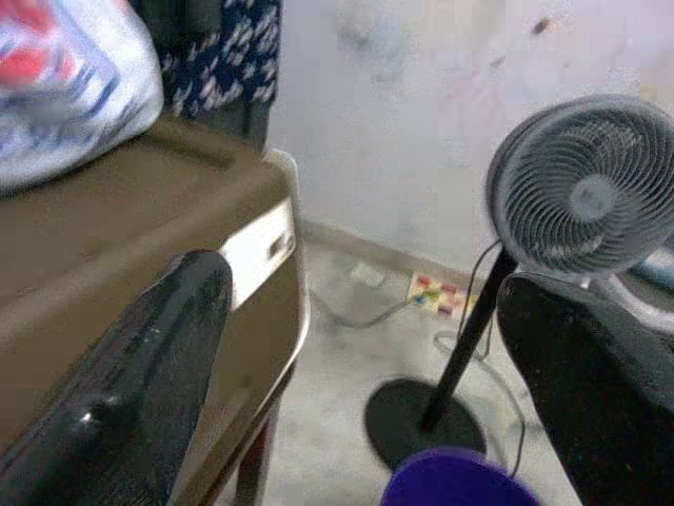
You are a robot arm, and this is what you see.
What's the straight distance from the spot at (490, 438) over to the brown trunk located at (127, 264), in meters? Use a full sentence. Measured point to point, the spot at (490, 438) and the brown trunk located at (127, 264) are 1.092 meters apart.
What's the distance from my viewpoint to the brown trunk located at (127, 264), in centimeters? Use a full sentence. The estimated depth of the brown trunk located at (127, 264) from the camera is 22.0 centimeters.
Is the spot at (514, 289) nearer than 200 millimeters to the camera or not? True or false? True.
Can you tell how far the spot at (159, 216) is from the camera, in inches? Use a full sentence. Looking through the camera, the spot at (159, 216) is about 10.4 inches away.
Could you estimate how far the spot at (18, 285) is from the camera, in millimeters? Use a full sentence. The camera sees the spot at (18, 285) at a depth of 198 millimeters.
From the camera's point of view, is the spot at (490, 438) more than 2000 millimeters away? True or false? False.
